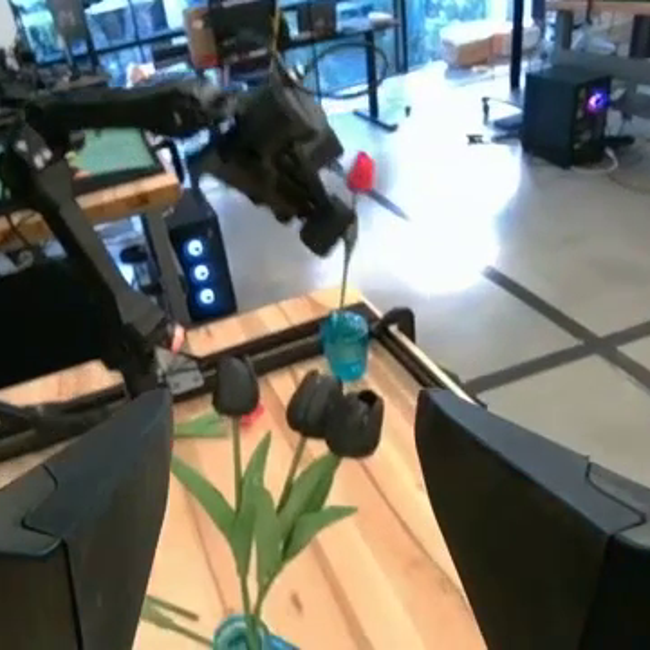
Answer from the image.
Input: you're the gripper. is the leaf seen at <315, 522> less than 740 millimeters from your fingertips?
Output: yes
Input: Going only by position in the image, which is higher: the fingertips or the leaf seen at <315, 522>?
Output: the fingertips
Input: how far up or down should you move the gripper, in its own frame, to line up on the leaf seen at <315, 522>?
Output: 221 millimeters down
